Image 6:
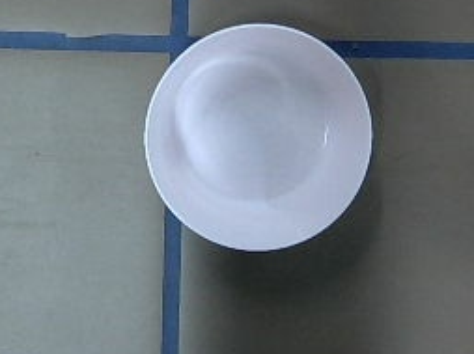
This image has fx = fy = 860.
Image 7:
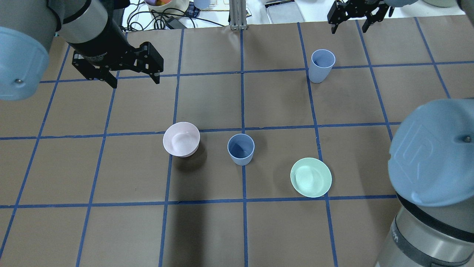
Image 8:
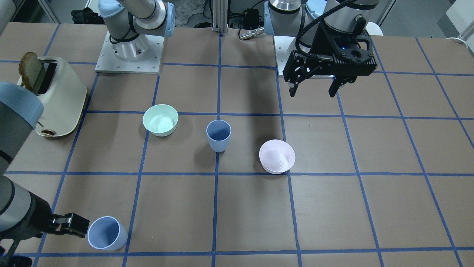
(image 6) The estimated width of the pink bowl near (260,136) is 12.4 centimetres.
